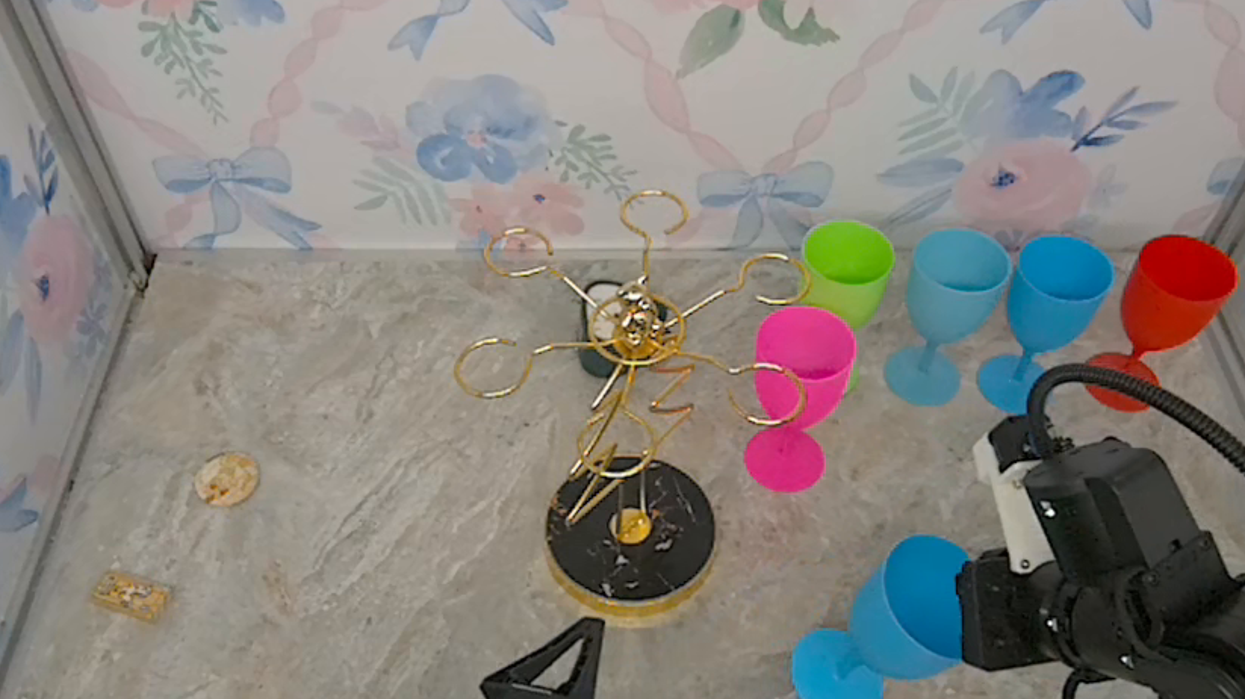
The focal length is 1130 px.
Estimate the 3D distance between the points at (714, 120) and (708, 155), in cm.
4.4
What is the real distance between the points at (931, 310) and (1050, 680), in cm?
33.1
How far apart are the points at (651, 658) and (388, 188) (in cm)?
57.4
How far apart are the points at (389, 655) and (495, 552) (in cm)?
12.7
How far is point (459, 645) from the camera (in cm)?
95.0
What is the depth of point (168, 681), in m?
0.932
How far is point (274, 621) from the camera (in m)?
0.964
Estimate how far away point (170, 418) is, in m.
1.100
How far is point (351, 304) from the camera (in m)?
1.193
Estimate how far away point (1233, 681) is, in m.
0.503
